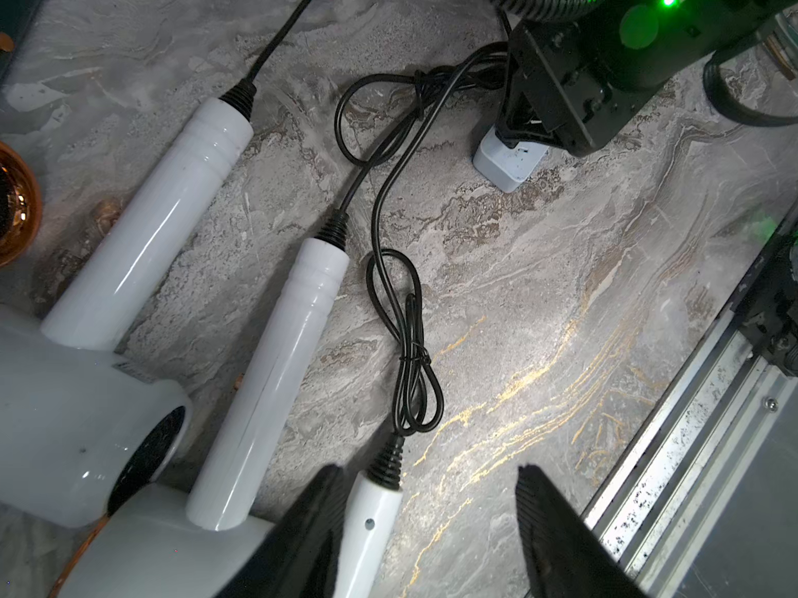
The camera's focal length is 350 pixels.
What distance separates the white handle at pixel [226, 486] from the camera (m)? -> I'd estimate 0.193 m.
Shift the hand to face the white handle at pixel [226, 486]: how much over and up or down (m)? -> Slide 0.115 m left and 0.091 m down.
